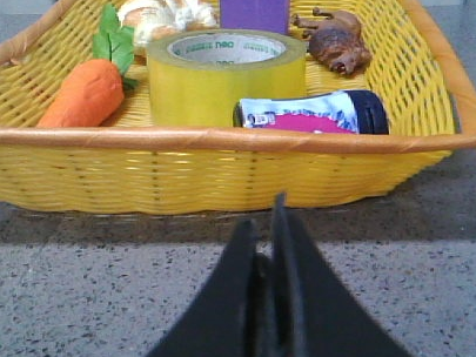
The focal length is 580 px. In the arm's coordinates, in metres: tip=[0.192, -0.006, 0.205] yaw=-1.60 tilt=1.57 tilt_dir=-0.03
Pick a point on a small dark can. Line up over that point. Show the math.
Small dark can: at (315, 114)
Going straight down, the gripper lands: below the picture
Error right in the picture: about 0.022 m
Error up in the picture: about 0.186 m
Picture right, in the arm's axes = (cos(yaw), sin(yaw)) = (cos(-1.60), sin(-1.60)) = (-0.029, -1.000)
Picture up, in the arm's axes = (-sin(yaw), cos(yaw)) = (1.000, -0.029)
Move = error right * picture right + error up * picture up = 0.022 * (-0.029, -1.000) + 0.186 * (1.000, -0.029) = (0.185, -0.027) m
New position = tip + move = (0.192, -0.006) + (0.185, -0.027) = (0.377, -0.033) m
Distance to move = sqrt(0.185^2 + (-0.027)^2) = 0.187 m
Lined up before the move (within 0.02 m)? 0.187 >= 0.02, so no
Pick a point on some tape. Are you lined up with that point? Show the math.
Tape: at (225, 74)
Going straight down, the gripper lands: below the picture
Error right in the picture: about -0.029 m
Error up in the picture: about 0.239 m
Picture right, in the arm's axes = (cos(yaw), sin(yaw)) = (cos(-1.60), sin(-1.60)) = (-0.029, -1.000)
Picture up, in the arm's axes = (-sin(yaw), cos(yaw)) = (1.000, -0.029)
Move = error right * picture right + error up * picture up = -0.029 * (-0.029, -1.000) + 0.239 * (1.000, -0.029) = (0.240, 0.022) m
New position = tip + move = (0.192, -0.006) + (0.240, 0.022) = (0.432, 0.016) m
Distance to move = sqrt(0.240^2 + 0.022^2) = 0.241 m
Lined up (within 0.02 m)? 0.241 >= 0.02, so no
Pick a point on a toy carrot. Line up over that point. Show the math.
Toy carrot: at (84, 93)
Going straight down, the gripper lands: below the picture
Error right in the picture: about -0.126 m
Error up in the picture: about 0.263 m
Picture right, in the arm's axes = (cos(yaw), sin(yaw)) = (cos(-1.60), sin(-1.60)) = (-0.029, -1.000)
Picture up, in the arm's axes = (-sin(yaw), cos(yaw)) = (1.000, -0.029)
Move = error right * picture right + error up * picture up = -0.126 * (-0.029, -1.000) + 0.263 * (1.000, -0.029) = (0.267, 0.118) m
New position = tip + move = (0.192, -0.006) + (0.267, 0.118) = (0.459, 0.112) m
Distance to move = sqrt(0.267^2 + 0.118^2) = 0.292 m
Lined up before the move (within 0.02 m)? 0.292 >= 0.02, so no
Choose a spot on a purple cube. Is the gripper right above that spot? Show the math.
Purple cube: at (256, 0)
Going straight down, the gripper lands: below the picture
Error right in the picture: about -0.011 m
Error up in the picture: about 0.408 m
Picture right, in the arm's axes = (cos(yaw), sin(yaw)) = (cos(-1.60), sin(-1.60)) = (-0.029, -1.000)
Picture up, in the arm's axes = (-sin(yaw), cos(yaw)) = (1.000, -0.029)
Move = error right * picture right + error up * picture up = -0.011 * (-0.029, -1.000) + 0.408 * (1.000, -0.029) = (0.408, -0.001) m
New position = tip + move = (0.192, -0.006) + (0.408, -0.001) = (0.600, -0.007) m
Distance to move = sqrt(0.408^2 + (-0.001)^2) = 0.408 m
Lined up (within 0.02 m)? 0.408 >= 0.02, so no
